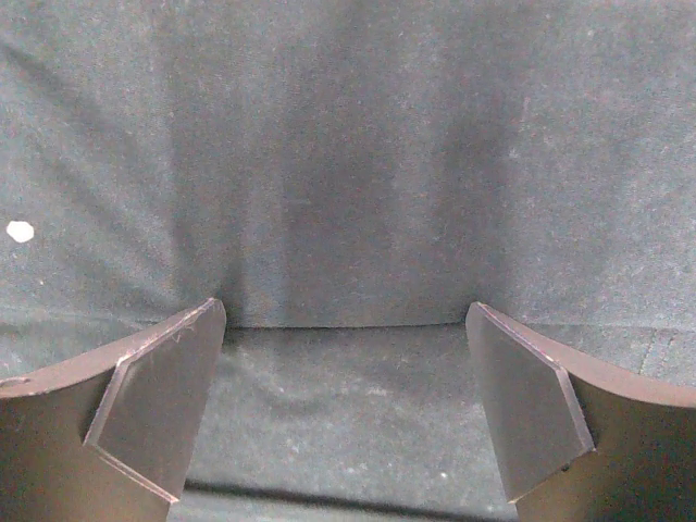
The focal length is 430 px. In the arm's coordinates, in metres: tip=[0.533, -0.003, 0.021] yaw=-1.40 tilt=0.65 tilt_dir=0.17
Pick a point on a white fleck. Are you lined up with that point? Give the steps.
White fleck: at (20, 231)
Where the gripper would land if it went straight down: (341, 309)
Error right in the picture ≈ -0.110 m
Error up in the picture ≈ 0.028 m
Picture right, in the arm's axes = (cos(yaw), sin(yaw)) = (cos(-1.40), sin(-1.40)) = (0.170, -0.985)
Picture up, in the arm's axes = (-sin(yaw), cos(yaw)) = (0.985, 0.170)
Move = error right · picture right + error up · picture up = -0.110 · (0.170, -0.985) + 0.028 · (0.985, 0.170) = (0.009, 0.113) m
Goal = tip + move = (0.533, -0.003) + (0.009, 0.113) = (0.542, 0.110) m
Length of the move = √(0.009² + 0.113²) = 0.113 m
Lined up (within 0.02 m)? 0.113 ≥ 0.02, so no
